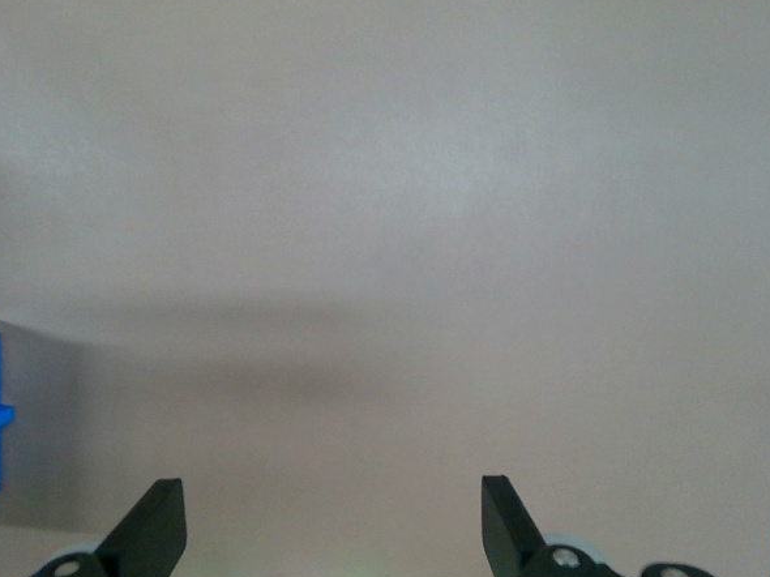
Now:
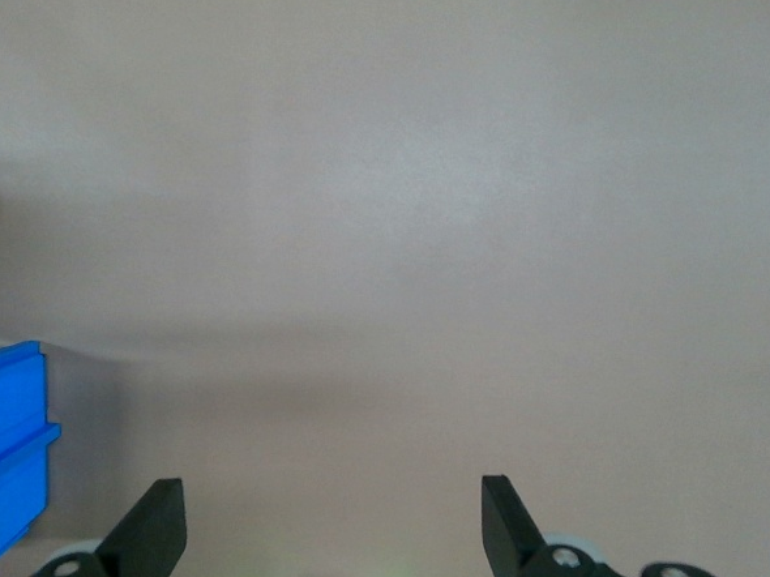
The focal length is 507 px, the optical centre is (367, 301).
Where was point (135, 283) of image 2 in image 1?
[97, 262]
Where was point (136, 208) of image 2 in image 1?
[100, 181]
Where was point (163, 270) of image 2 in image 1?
[128, 250]
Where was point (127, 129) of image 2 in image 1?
[92, 96]
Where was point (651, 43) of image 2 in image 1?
[666, 27]
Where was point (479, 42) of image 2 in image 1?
[477, 17]
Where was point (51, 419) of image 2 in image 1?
[4, 401]
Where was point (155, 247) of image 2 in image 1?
[120, 224]
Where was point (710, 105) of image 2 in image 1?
[726, 98]
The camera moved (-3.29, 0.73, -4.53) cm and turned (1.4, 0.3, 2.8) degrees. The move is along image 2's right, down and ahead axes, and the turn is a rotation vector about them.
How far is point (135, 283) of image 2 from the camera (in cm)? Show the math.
Same point in image 1: (97, 262)
Lens distortion: small
Corrected for the turn = (97, 262) rotated by (-1.4, -0.3, -2.8) degrees = (93, 288)
Parallax in x = 93 - 135 = -42 px
Pixels from centre = 93 - 367 = -274 px
Depth = (focal length × move right - pixels from centre × move ahead) / parallax = (507 × (-3.29) - (-274) × (-4.53)) / (-42) = (-1668.03 - 1241.22) / (-42) = -2909.25 / (-42) = 69.3 cm
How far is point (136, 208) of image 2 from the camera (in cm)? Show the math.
Same point in image 1: (100, 181)
Lens distortion: small
Corrected for the turn = (100, 181) rotated by (-1.4, -0.3, -2.8) degrees = (93, 207)
Parallax in x = 93 - 136 = -43 px
Pixels from centre = 93 - 367 = -274 px
Depth = (focal length × move right - pixels from centre × move ahead) / parallax = (507 × (-3.29) - (-274) × (-4.53)) / (-43) = (-1668.03 - 1241.22) / (-43) = -2909.25 / (-43) = 67.7 cm
